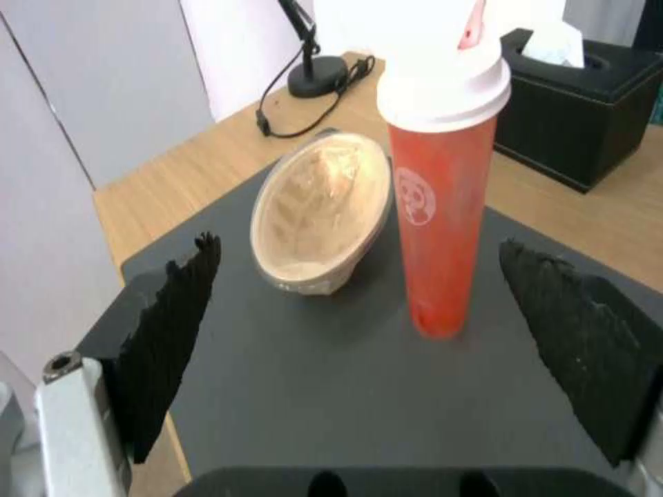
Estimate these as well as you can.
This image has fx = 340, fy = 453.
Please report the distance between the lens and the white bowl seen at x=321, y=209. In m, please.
about 0.448 m
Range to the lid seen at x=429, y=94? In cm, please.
about 20.9 cm
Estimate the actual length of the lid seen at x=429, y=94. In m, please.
about 0.084 m
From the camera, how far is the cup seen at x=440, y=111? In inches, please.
about 8.0 in
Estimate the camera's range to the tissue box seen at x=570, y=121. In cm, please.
about 40.2 cm
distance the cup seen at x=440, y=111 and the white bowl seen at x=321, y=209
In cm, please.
about 25.9 cm
